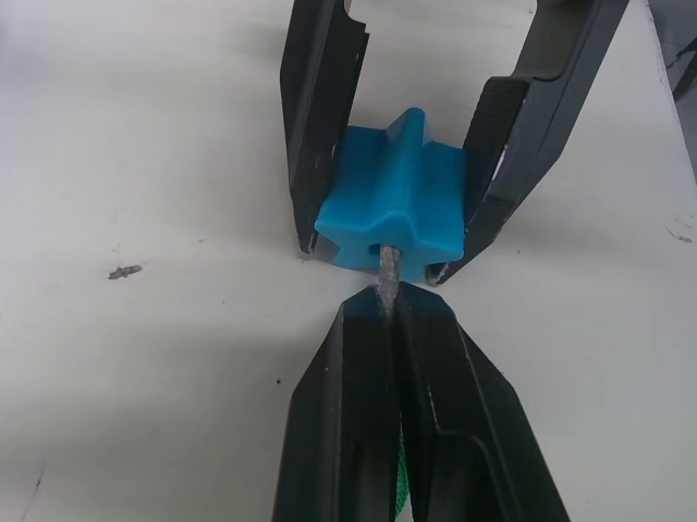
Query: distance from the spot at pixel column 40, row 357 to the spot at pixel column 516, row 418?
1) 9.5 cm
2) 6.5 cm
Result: 1)
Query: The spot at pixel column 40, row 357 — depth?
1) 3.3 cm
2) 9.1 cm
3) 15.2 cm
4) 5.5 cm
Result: 2)
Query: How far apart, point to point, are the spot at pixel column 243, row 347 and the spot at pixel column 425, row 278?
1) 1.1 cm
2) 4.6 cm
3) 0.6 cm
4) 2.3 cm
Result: 2)
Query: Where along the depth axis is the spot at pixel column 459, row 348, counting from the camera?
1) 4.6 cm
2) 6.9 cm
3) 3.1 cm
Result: 2)
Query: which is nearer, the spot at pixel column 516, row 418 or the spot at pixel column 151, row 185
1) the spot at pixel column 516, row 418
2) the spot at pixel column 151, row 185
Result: 1)
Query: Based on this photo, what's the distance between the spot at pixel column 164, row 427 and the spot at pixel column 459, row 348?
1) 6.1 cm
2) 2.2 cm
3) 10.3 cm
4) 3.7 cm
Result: 1)
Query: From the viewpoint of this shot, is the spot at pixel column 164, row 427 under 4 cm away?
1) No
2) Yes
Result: 1)
